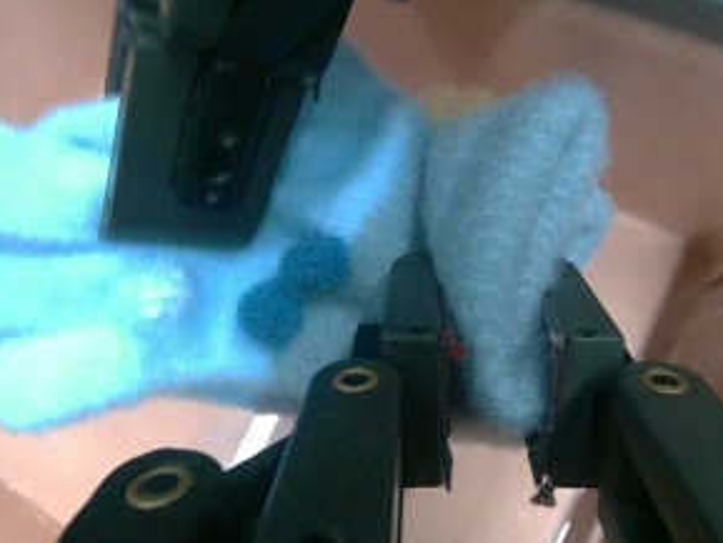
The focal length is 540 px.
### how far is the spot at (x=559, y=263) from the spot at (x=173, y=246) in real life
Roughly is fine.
approx. 7 centimeters

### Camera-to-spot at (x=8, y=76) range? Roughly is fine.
approx. 21 centimeters

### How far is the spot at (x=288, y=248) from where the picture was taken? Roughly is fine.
approx. 10 centimeters

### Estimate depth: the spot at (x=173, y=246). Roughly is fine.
approx. 10 centimeters

